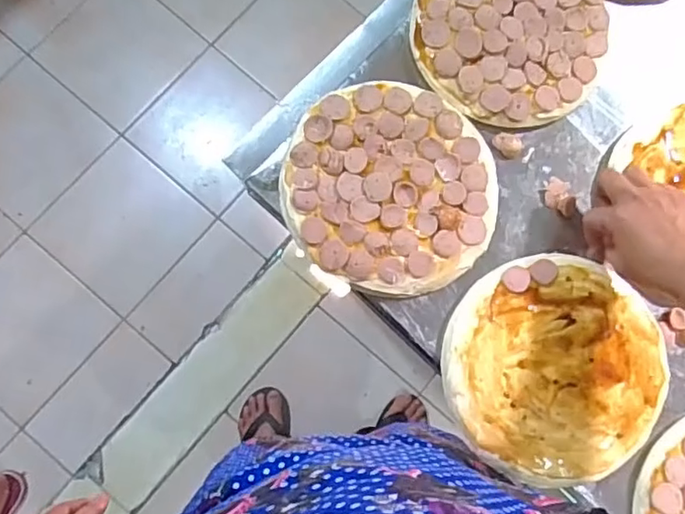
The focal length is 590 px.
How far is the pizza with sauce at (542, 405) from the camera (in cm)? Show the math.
Edges: (554, 253), (554, 487)
Actual span ≈ 21.0 cm
Apparent span = 487 - 253 = 234 px
Depth = focal length × actual span / apparent span = 590 × 21.0 / 234 = 52.9 cm
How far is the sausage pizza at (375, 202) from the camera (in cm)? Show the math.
Edges: (278, 188), (498, 188)
Actual span ≈ 20.6 cm
Apparent span = 498 - 278 = 220 px
Depth = focal length × actual span / apparent span = 590 × 20.6 / 220 = 55.2 cm
